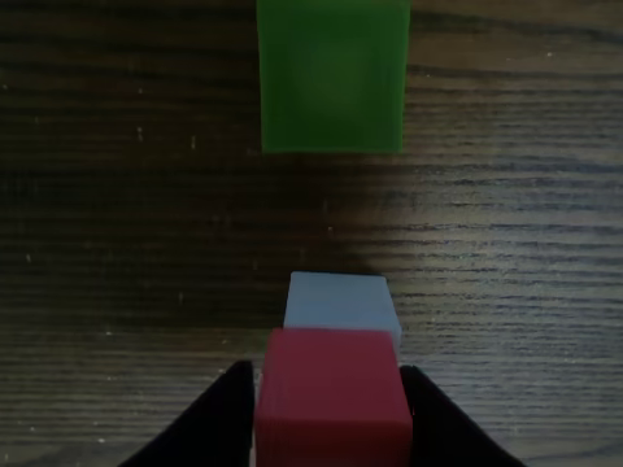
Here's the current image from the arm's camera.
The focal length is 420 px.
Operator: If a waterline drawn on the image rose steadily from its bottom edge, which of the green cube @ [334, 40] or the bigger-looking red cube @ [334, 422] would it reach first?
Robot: the bigger-looking red cube
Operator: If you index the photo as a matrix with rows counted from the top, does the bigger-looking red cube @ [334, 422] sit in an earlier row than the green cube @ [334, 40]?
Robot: no
